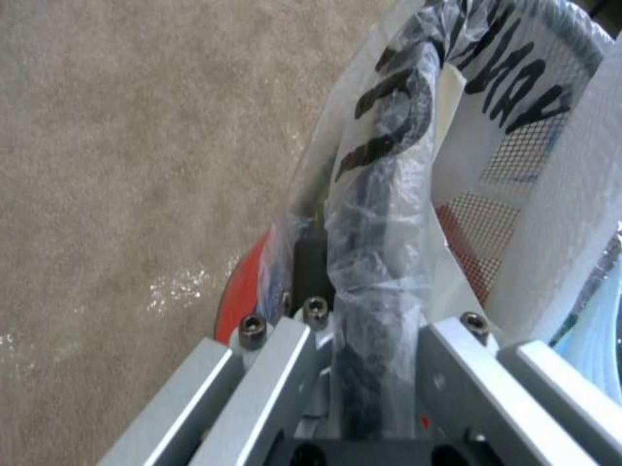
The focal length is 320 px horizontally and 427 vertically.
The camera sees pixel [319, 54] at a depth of 68 centimetres.
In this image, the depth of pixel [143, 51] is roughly 54 centimetres.
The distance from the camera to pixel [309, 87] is 63 centimetres.
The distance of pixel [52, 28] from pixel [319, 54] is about 47 centimetres.
